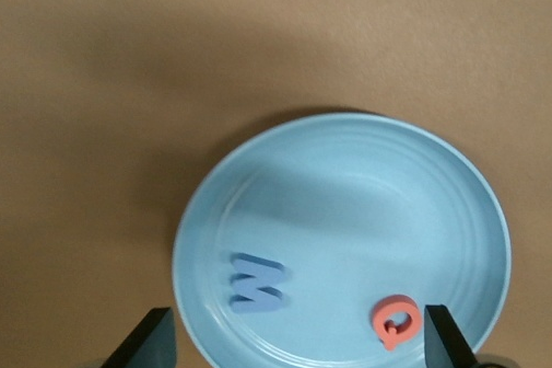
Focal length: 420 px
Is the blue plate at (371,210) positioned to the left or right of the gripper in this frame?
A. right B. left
A. right
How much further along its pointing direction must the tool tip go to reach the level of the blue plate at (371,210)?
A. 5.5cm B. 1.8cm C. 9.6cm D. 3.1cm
C. 9.6cm
